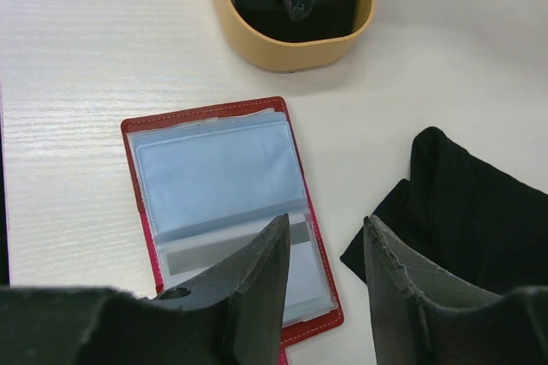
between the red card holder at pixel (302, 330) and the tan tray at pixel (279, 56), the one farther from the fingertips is the tan tray.
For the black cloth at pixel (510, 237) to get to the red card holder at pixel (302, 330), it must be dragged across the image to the left.
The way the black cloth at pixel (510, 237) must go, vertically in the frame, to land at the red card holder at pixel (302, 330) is down.
